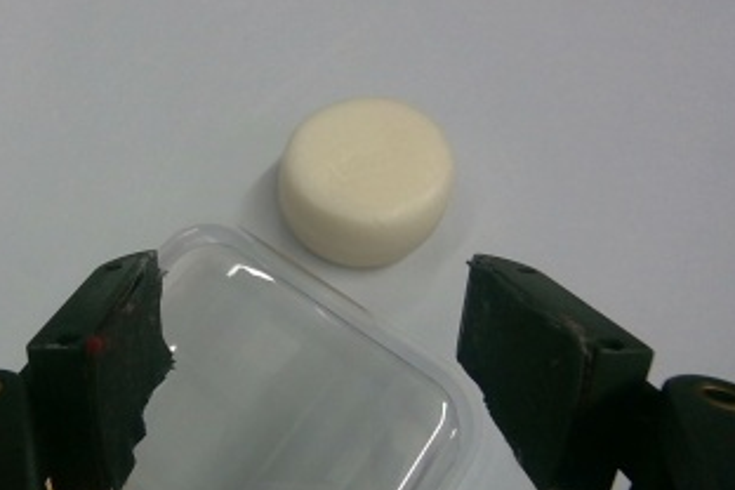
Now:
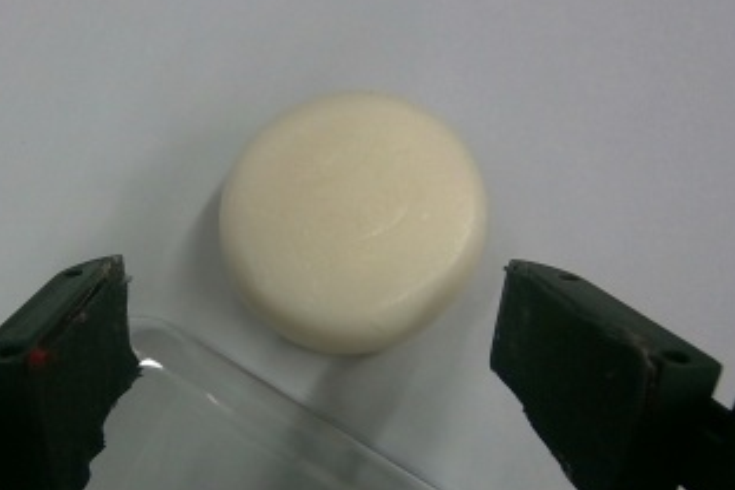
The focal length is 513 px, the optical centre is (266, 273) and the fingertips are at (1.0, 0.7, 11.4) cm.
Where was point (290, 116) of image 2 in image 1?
[329, 108]
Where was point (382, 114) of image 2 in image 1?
[388, 111]
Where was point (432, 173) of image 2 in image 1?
[419, 144]
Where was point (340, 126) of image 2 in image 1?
[360, 118]
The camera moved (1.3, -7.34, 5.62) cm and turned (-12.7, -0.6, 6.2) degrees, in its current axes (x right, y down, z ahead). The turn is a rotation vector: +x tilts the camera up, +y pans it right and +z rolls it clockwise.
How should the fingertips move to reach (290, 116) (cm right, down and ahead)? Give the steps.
Match in image 1: (329, 108)
Lens distortion: small
With the camera's turn undone = (329, 108) rotated by (12.7, 0.6, -6.2) degrees = (315, -37)
Parallax in y = -37 − 116 = -153 px
Pixels from centre = -37 − 273 = -310 px
Depth = (focal length × move down − pixels from centre × move ahead) / parallax = (513 × (-7.34) − (-310) × 5.62) / (-153) = (-3765.42 − (-1742.2)) / (-153) = -2023.22 / (-153) = 13.2 cm
Right of the camera = (x − centre x) × depth / focal length = (290 − 266) × 13.2 / 513 = 0.6 cm
Down from the camera = (y − centre y) × depth / focal length = (116 − 273) × 13.2 / 513 = -4.0 cm
From the fingertips = (right, down, depth) − fingertips = (0.6, -4.0, 13.2) − (1.0, 0.7, 11.4) = (-0.4, -4.7, 1.8) cm
If I closed now, would that point be between the fingertips? no
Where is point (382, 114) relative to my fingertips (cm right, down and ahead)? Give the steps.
Match in image 1: (388, 111)
Lens distortion: small
With the camera's turn undone = (388, 111) rotated by (12.7, 0.6, -6.2) degrees = (380, -41)
Parallax in y = -41 − 114 = -155 px
Pixels from centre = -41 − 273 = -314 px
Depth = (focal length × move down − pixels from centre × move ahead) / parallax = (513 × (-7.34) − (-314) × 5.62) / (-155) = (-3765.42 − (-1764.68)) / (-155) = -2000.74 / (-155) = 12.9 cm
Right of the camera = (x − centre x) × depth / focal length = (382 − 266) × 12.9 / 513 = 2.9 cm
Down from the camera = (y − centre y) × depth / focal length = (114 − 273) × 12.9 / 513 = -4.0 cm
From the fingertips = (right, down, depth) − fingertips = (2.9, -4.0, 12.9) − (1.0, 0.7, 11.4) = (1.9, -4.7, 1.5) cm
If I closed now, would that point be between the fingertips? no
